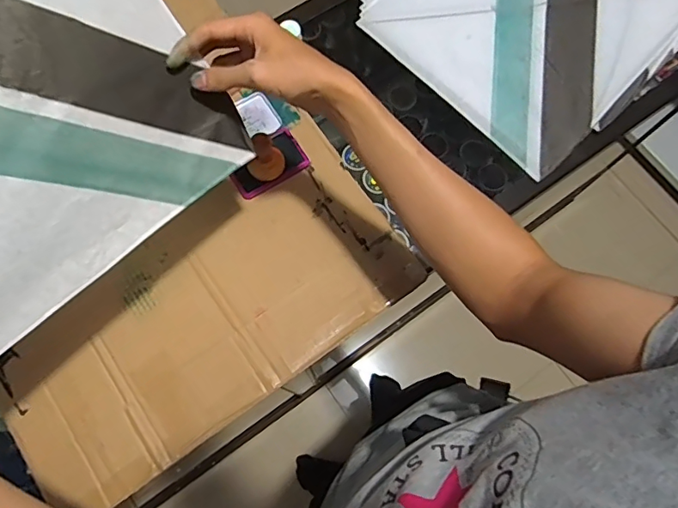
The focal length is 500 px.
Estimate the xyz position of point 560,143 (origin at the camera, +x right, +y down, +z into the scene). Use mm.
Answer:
(301, -150, 675)

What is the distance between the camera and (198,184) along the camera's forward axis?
18.63 inches

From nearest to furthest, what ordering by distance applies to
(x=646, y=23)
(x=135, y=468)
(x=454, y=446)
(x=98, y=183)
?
(x=454, y=446) → (x=98, y=183) → (x=135, y=468) → (x=646, y=23)

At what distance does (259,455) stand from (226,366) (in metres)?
0.914

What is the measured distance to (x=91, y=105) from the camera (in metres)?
0.407

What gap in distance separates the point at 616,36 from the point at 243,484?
132.9cm

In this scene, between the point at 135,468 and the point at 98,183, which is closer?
the point at 98,183

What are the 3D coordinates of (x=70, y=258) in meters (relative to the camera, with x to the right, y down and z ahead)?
(-0.228, 0.004, 0.422)

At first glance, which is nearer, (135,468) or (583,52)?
(135,468)

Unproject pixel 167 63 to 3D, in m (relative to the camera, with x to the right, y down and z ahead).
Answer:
(-0.148, -0.166, 0.432)

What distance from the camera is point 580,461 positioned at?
0.260 meters

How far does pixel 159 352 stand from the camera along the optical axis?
602 mm

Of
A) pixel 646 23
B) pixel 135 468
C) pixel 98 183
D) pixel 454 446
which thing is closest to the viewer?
pixel 454 446

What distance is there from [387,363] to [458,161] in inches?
28.94

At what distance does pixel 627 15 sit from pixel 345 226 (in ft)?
1.499

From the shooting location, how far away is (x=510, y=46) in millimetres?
700

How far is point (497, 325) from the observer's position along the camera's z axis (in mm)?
445

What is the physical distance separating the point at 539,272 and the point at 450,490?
0.190 metres

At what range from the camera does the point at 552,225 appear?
2.080 m

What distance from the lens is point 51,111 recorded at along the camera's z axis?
0.392 metres

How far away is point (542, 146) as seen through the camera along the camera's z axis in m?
0.680

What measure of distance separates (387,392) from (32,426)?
1.048 metres

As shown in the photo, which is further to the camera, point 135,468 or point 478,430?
point 135,468
